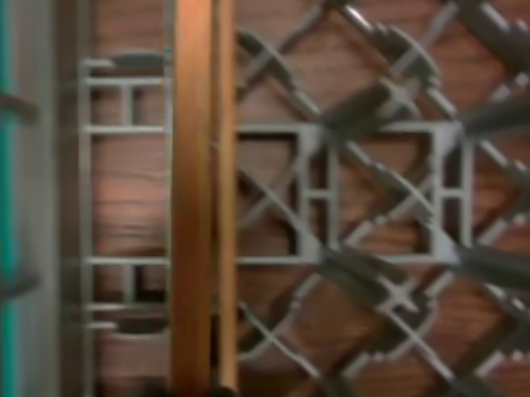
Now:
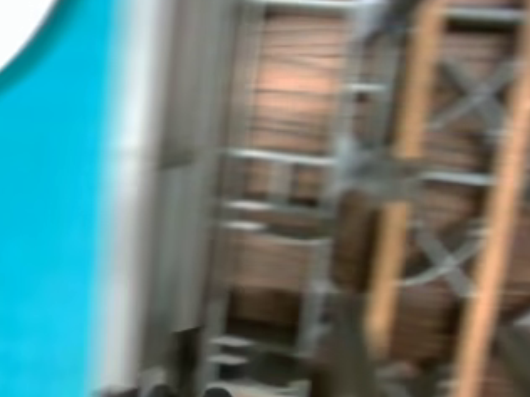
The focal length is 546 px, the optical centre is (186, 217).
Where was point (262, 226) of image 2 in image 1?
[115, 324]
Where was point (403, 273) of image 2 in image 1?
[239, 345]
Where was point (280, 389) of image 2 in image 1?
out of view
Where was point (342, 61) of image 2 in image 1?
[164, 171]
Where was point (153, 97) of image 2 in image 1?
out of view
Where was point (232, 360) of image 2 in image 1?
out of view
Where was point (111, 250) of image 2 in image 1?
out of view
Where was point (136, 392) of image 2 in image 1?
out of view
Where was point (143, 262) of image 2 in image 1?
out of view
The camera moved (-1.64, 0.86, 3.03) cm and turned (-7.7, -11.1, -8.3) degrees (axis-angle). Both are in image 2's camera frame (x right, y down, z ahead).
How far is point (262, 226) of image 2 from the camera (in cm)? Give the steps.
In image 1: (115, 324)
Lens distortion: small
With the camera's turn undone = (115, 324) rotated by (7.7, 11.1, 8.3) degrees = (212, 245)
Shift in x = 212 - 262 = -50 px
Pixels from centre = 212 - 186 = 26 px
Depth = (focal length · move right - pixels from centre · move ahead) / shift = (546 · (-1.64) - 26 · 3.03) / (-50) = (-895.44 - 78.78) / (-50) = -974.22 / (-50) = 19.5 cm
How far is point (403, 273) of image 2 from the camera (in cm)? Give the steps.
In image 1: (239, 345)
Lens distortion: small
With the camera's turn undone = (239, 345) rotated by (7.7, 11.1, 8.3) degrees = (332, 287)
Shift in x = 332 - 403 = -71 px
Pixels from centre = 332 - 186 = 146 px
Depth = (focal length · move right - pixels from centre · move ahead) / shift = (546 · (-1.64) - 146 · 3.03) / (-71) = (-895.44 - 442.38) / (-71) = -1337.82 / (-71) = 18.8 cm
